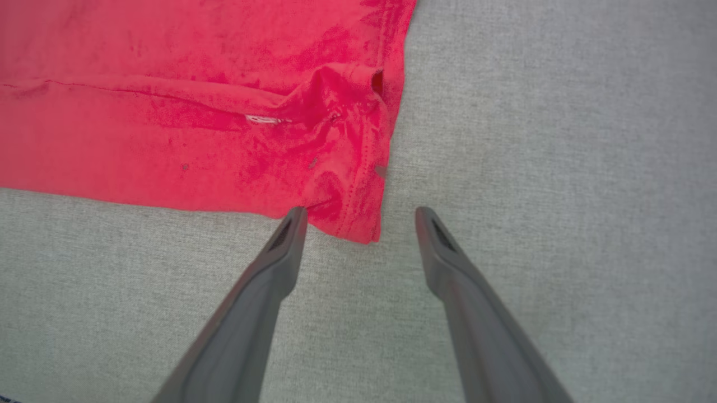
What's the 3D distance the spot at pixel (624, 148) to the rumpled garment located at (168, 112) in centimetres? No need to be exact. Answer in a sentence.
In the real scene, the spot at pixel (624, 148) and the rumpled garment located at (168, 112) are separated by 27 cm, point to point.
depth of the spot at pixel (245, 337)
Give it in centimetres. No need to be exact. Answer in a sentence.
The camera sees the spot at pixel (245, 337) at a depth of 6 cm.
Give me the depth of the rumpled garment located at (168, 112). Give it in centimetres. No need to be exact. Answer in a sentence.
Seen from the camera, the rumpled garment located at (168, 112) lies at a depth of 16 cm.
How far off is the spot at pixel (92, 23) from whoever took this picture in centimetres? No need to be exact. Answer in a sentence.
In camera coordinates, the spot at pixel (92, 23) has a depth of 18 cm.
